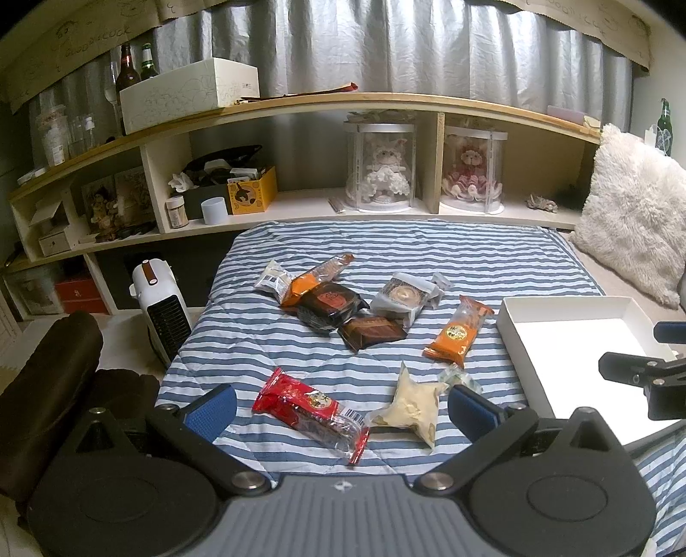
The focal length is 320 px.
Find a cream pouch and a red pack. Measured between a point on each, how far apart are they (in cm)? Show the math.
Cream pouch: pixel (412, 405), depth ~ 32.0 cm
Red pack: pixel (309, 407), depth ~ 32.4 cm
Offset in the image plane ~ 10.7 cm
Depth offset = 32.4 - 32.0 = 0.4 cm
Straight-line distance = sqrt(offset in the image plane**2 + depth offset**2) = sqrt(10.7**2 + 0.4**2) = 10.7 cm
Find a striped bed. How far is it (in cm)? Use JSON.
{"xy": [429, 253], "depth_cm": 60.6}
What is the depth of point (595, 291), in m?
0.513
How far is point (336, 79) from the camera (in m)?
0.776
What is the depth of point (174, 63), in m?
0.682
